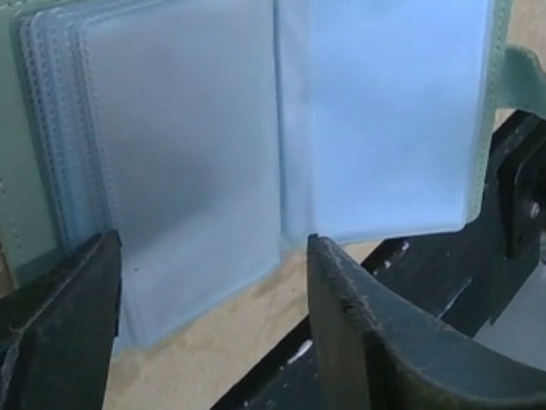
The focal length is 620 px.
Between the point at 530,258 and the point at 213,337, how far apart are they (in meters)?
0.272

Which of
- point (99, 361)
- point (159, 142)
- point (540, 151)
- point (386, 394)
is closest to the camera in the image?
point (386, 394)

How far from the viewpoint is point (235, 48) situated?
14.9 centimetres

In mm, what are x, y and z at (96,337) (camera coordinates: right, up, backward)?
(-34, -25, -120)

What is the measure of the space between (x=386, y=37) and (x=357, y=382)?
0.341ft

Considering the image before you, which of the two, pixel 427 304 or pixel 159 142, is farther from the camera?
pixel 427 304

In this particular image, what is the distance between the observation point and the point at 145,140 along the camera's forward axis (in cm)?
14.1

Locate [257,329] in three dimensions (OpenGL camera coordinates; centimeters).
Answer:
(-0.6, -4.4, -22.8)

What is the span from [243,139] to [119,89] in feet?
0.135

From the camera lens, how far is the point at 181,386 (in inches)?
8.13

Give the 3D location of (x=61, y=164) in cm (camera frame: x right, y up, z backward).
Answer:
(-4.6, 0.9, -13.2)

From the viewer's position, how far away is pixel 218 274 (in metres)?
0.176

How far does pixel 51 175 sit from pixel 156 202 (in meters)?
0.027

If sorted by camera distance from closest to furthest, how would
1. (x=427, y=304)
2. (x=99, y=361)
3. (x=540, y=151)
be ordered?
(x=99, y=361), (x=427, y=304), (x=540, y=151)

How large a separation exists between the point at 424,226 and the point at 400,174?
2.2 centimetres

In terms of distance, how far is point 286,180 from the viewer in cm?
18.4

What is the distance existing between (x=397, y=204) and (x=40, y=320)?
12.7 cm

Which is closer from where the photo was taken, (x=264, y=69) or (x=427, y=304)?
(x=264, y=69)

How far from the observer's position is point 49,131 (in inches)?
5.03

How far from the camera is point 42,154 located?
13.3 centimetres

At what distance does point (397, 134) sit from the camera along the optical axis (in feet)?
0.594

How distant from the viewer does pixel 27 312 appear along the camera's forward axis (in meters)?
0.095

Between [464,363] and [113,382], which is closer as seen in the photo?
[464,363]
